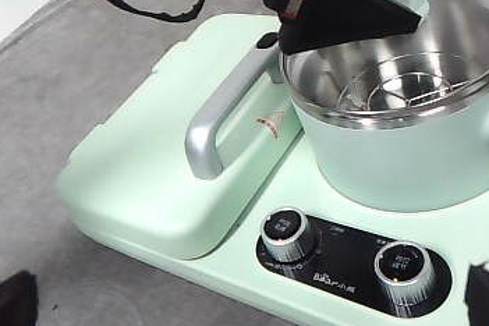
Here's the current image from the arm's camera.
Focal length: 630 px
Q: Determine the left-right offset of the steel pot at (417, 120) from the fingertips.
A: right 9.6 cm
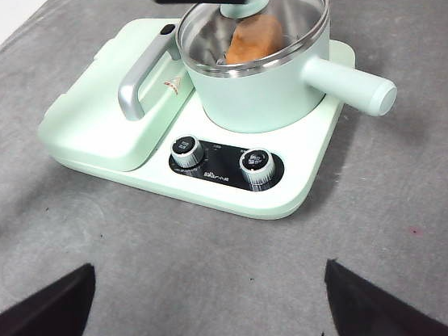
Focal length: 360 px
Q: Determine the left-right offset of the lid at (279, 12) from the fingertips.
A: right 7.3 cm
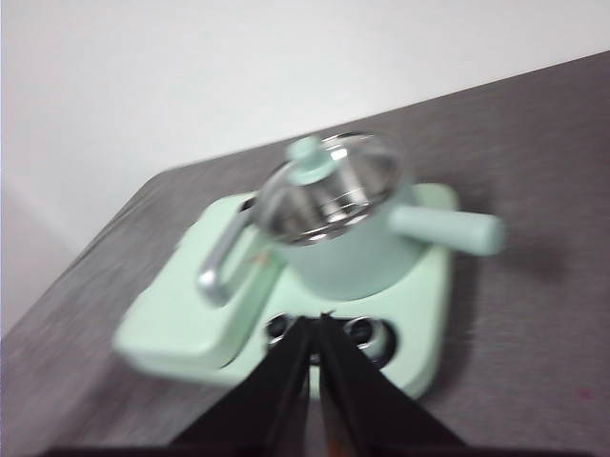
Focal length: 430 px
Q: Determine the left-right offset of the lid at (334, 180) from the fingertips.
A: right 2.0 cm
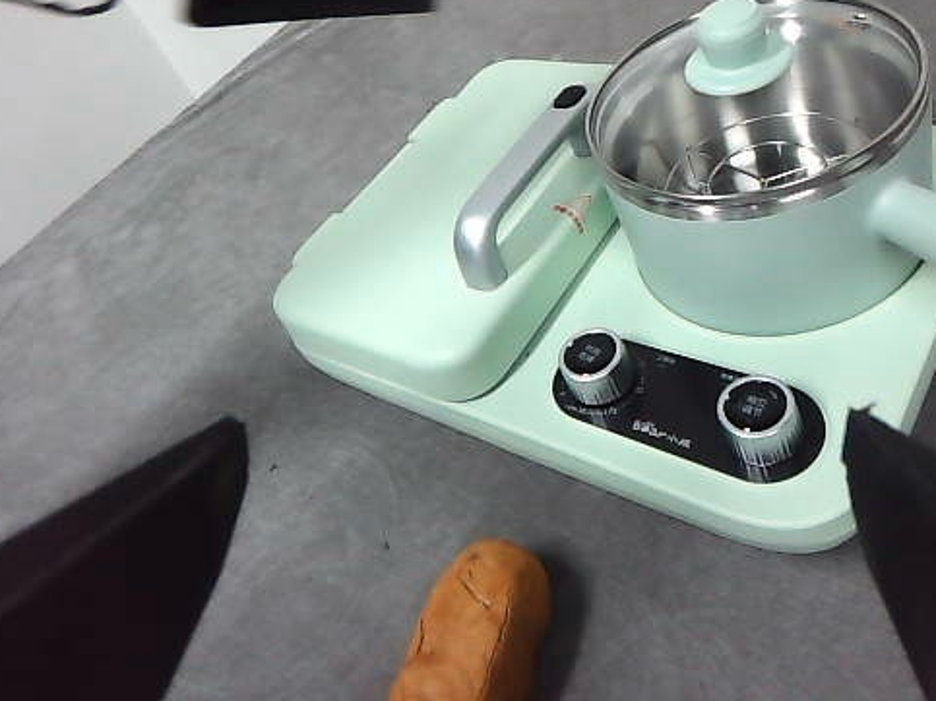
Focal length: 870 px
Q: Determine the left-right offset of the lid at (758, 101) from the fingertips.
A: right 10.0 cm
